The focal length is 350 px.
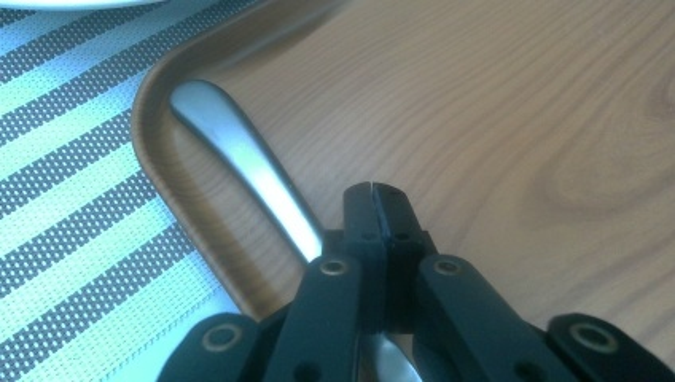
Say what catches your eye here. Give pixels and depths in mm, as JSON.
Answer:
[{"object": "metal utensil handle", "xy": [241, 159], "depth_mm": 115}]

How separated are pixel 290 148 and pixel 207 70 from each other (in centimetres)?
4.2

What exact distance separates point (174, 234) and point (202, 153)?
0.028 metres

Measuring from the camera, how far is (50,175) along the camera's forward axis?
0.113 metres

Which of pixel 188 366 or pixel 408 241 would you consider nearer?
pixel 188 366

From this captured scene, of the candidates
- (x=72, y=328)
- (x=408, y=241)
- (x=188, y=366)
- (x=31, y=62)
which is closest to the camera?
(x=188, y=366)

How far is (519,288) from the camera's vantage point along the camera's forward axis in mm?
113

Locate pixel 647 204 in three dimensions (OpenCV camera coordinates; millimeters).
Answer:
(114, 5, 126)

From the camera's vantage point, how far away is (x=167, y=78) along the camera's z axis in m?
0.115

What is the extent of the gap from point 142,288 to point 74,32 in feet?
0.333

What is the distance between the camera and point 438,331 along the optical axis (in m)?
0.063

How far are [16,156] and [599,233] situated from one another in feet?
0.661

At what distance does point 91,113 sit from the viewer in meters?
0.121

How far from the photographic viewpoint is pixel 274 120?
0.405 ft

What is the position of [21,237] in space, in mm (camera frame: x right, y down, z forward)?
(-99, 15, 107)

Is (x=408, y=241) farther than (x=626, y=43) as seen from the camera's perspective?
No

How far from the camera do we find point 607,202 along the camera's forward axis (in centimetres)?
12.5

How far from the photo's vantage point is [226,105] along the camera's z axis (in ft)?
0.394
